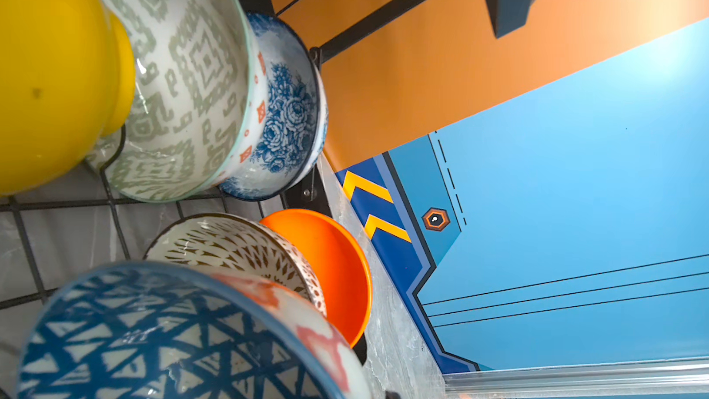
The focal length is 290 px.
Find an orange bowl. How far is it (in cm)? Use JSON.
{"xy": [330, 249], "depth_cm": 22.5}
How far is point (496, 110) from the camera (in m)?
0.387
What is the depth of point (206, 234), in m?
0.168
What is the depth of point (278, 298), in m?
0.072
